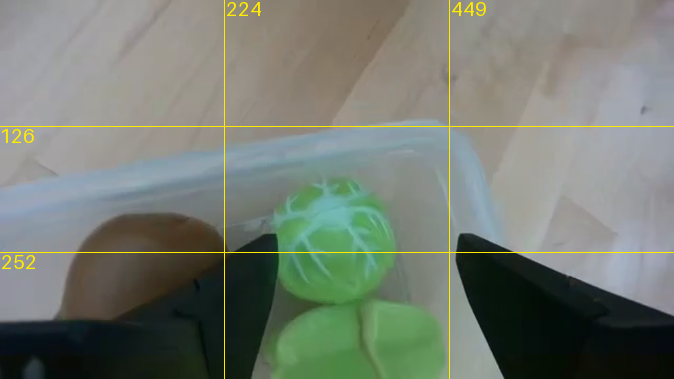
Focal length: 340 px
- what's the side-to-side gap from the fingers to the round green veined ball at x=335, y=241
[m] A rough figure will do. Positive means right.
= -0.01
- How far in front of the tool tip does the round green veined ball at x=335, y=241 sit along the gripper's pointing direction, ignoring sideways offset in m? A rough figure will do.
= 0.01
